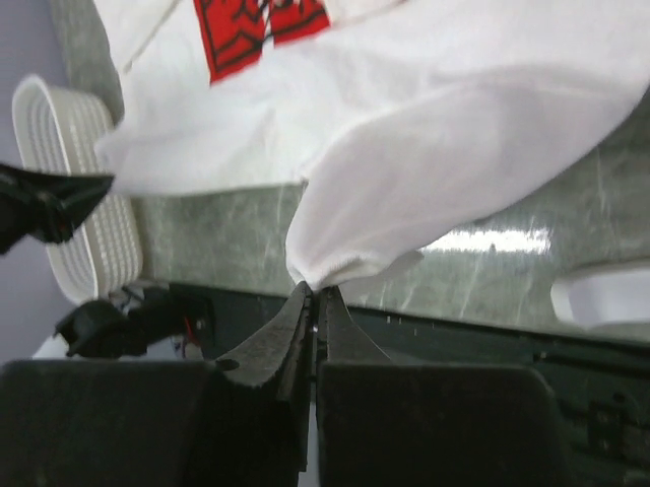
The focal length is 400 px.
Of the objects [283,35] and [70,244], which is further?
[70,244]

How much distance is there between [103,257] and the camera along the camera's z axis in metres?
0.59

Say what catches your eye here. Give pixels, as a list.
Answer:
- cloth (427, 193)

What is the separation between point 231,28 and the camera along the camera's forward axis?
1.279ft

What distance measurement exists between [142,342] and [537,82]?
1.777 feet

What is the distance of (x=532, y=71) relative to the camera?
226 mm

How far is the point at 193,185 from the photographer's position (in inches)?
19.40

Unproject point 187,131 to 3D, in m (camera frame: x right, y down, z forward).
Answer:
(-0.178, -0.135, 0.486)

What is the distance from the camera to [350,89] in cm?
31.6

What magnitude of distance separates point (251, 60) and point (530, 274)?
310 millimetres

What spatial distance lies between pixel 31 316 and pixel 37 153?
29.6 cm

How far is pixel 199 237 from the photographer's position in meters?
0.53

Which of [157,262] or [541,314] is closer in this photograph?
[541,314]

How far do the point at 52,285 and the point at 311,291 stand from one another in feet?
2.66

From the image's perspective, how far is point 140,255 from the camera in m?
0.65

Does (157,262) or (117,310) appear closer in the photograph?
(117,310)

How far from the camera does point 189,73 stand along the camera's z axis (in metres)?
0.45

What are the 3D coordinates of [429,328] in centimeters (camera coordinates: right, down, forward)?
(7.8, 7.1, 32.4)
